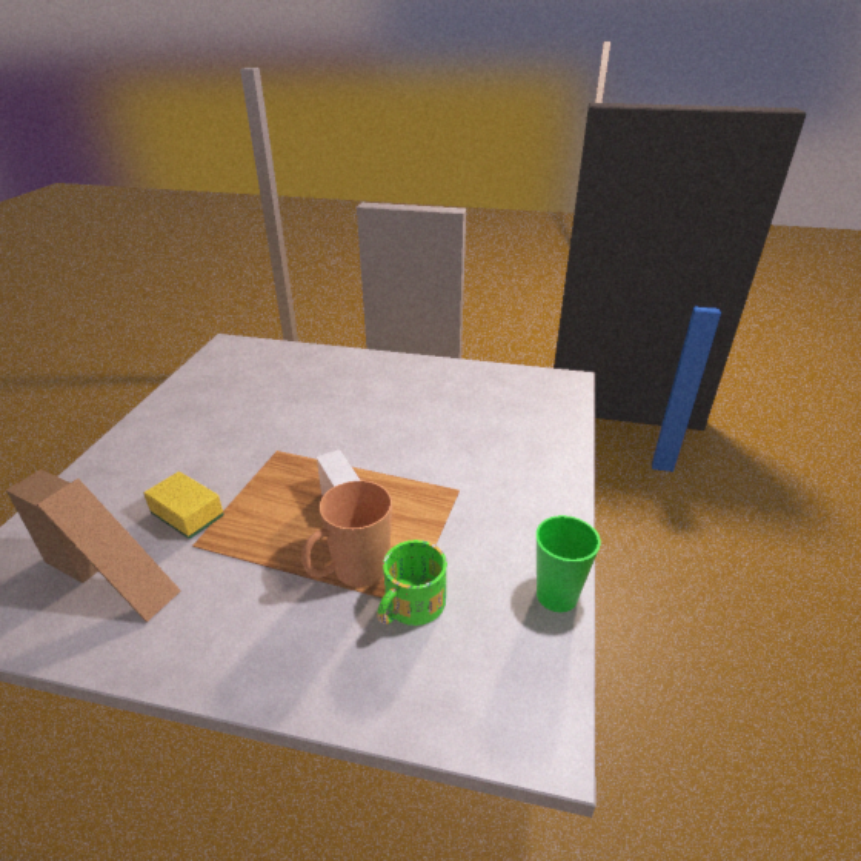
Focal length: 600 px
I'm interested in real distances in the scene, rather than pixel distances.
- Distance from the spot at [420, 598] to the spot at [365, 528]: 104 millimetres
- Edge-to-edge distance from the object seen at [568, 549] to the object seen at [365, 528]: 176 millimetres
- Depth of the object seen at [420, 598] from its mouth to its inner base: 61 millimetres
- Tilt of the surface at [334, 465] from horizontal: 1°
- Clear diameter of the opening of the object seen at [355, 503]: 85 millimetres
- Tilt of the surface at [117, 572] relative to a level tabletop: 47°
